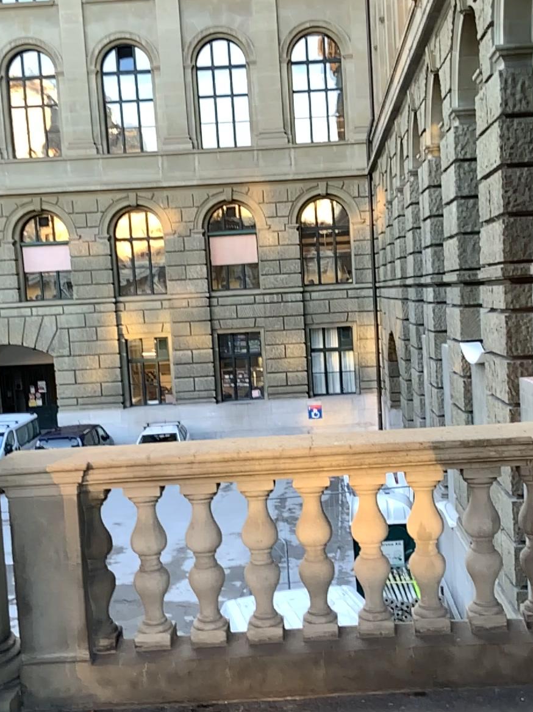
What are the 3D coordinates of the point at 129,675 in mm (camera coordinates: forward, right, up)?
(3793, -533, -1247)

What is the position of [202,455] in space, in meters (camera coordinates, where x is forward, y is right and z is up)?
(3.75, -0.24, -0.38)

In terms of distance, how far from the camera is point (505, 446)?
3.76m

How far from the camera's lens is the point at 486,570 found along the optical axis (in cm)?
387

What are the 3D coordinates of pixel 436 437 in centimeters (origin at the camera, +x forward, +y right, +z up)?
(379, 67, -32)

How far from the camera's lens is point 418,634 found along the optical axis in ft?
12.6

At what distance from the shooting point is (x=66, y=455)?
3770mm

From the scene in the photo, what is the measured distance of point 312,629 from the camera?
12.7 ft

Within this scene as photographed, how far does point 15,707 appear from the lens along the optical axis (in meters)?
3.78

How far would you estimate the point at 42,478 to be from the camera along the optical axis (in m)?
3.73

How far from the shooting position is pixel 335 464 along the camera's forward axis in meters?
3.72

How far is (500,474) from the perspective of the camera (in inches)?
150
